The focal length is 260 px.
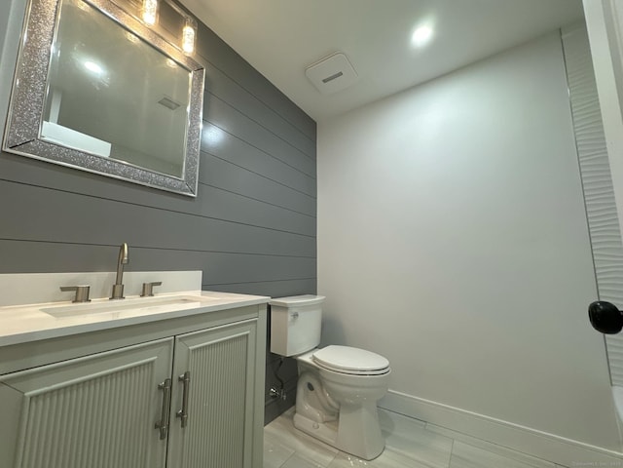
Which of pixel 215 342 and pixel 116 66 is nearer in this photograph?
pixel 215 342

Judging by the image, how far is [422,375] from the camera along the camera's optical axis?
5.56 feet

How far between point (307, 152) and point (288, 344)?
5.08 ft

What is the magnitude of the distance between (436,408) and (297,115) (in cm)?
235

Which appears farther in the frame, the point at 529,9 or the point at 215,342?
the point at 529,9

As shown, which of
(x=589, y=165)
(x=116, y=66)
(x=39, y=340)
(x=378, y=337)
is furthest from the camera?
(x=378, y=337)

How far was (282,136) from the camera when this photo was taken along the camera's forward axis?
6.47ft

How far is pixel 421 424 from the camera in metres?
1.62

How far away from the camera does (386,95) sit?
79.6 inches

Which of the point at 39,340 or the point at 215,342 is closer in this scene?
the point at 39,340

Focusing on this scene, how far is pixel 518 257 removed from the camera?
1.48 metres

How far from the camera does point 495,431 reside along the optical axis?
4.73ft

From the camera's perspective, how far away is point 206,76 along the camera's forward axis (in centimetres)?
146

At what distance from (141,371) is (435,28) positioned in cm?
209

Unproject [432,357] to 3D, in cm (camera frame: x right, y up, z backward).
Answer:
(79, -80, -167)

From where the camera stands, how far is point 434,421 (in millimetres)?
1611

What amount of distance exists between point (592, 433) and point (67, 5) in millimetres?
2951

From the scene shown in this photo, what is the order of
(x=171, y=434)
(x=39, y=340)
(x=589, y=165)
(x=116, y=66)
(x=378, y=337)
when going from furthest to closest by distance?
(x=378, y=337)
(x=589, y=165)
(x=116, y=66)
(x=171, y=434)
(x=39, y=340)

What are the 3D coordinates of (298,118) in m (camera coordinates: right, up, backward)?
(-0.11, 0.98, -2.18)

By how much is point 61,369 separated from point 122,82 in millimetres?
1150

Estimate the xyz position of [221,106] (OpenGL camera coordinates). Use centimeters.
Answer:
(-53, 75, -152)

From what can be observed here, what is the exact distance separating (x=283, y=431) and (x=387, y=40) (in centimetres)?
243

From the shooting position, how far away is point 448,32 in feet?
4.91
